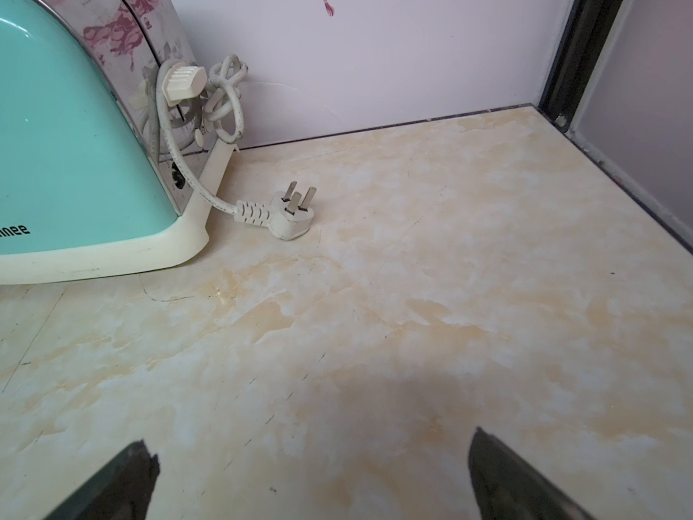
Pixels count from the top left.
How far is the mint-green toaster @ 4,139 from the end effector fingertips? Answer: 252 millimeters.
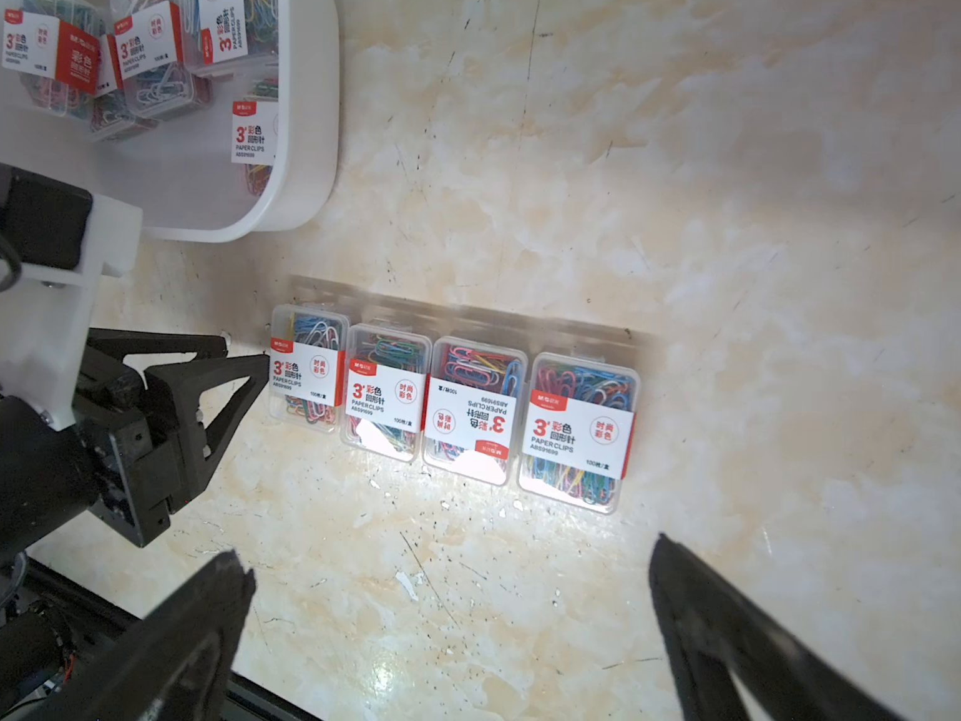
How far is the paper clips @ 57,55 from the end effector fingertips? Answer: 354 millimeters.
